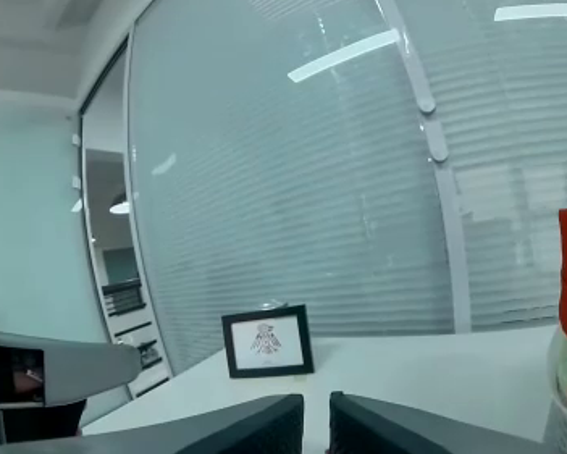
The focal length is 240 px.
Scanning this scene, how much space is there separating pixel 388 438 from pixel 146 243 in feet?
3.436

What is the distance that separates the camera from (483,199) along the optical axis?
34.3 centimetres

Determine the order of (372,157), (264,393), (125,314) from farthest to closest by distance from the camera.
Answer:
(125,314) > (372,157) > (264,393)

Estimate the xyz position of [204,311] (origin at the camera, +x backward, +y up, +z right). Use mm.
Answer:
(-742, -262, -260)

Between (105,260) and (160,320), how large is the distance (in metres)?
2.401

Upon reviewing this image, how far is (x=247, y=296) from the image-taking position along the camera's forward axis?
2.089ft

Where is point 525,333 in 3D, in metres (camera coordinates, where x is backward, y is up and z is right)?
(-0.245, -0.151, 0.374)

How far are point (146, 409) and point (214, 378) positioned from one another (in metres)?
0.124

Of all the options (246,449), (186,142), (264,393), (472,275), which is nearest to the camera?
(246,449)

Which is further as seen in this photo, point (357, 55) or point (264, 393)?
point (357, 55)

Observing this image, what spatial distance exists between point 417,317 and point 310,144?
426mm

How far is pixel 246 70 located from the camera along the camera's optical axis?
2.095 feet

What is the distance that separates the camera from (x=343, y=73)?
0.492 m

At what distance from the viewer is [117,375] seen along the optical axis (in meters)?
0.113

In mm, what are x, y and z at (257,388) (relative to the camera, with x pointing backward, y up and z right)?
(-315, -238, -45)

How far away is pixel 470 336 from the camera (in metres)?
0.298

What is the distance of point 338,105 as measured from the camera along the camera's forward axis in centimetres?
49.9

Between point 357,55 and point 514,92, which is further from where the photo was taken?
point 357,55

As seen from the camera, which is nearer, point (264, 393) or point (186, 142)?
point (264, 393)

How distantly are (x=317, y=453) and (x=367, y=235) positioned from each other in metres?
0.384

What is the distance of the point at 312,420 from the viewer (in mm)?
218

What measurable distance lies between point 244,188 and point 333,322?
0.397 m

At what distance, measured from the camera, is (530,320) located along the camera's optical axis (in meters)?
0.281
